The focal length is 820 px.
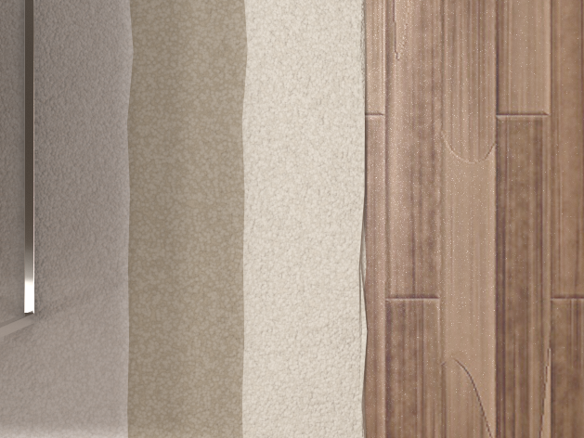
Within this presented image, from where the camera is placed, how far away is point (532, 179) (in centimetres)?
126

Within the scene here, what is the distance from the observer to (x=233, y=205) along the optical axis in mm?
1290

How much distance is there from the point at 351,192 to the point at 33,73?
523 mm

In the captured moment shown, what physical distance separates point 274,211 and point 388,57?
0.30m

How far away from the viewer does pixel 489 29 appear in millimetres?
1256

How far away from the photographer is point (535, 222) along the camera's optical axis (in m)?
1.26

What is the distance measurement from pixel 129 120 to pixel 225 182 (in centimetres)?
18

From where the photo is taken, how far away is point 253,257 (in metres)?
1.29

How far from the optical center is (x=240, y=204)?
4.23ft

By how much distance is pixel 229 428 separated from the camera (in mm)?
1305

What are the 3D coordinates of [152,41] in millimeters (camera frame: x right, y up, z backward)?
(-216, 277, -1289)

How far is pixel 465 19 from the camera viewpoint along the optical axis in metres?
1.26

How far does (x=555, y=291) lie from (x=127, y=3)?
804 mm

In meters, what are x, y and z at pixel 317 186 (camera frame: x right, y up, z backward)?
(0.04, 0.05, -1.27)

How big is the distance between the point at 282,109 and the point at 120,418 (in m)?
0.54

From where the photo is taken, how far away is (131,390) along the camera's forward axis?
1.31 metres

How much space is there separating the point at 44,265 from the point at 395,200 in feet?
1.83

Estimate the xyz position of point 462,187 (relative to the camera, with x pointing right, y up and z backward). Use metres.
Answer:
(0.27, 0.05, -1.27)
